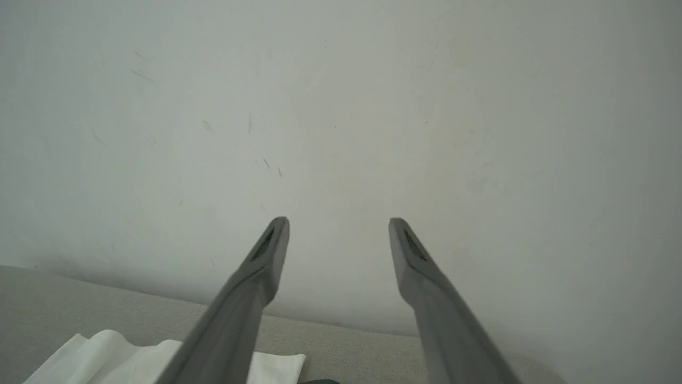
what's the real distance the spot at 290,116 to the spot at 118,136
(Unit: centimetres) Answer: About 27.7 cm
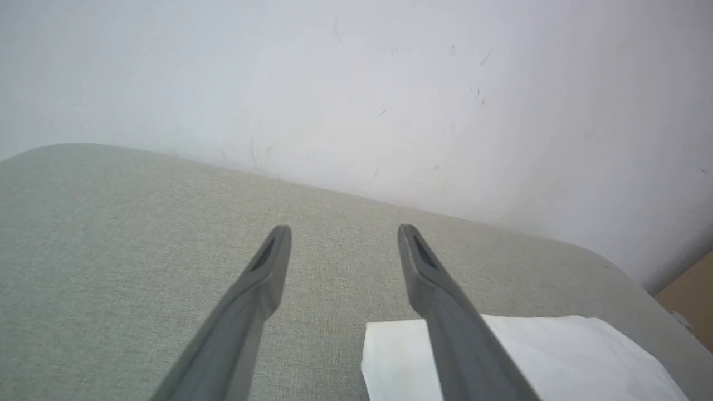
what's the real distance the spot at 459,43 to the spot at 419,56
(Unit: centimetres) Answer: About 7.1 cm
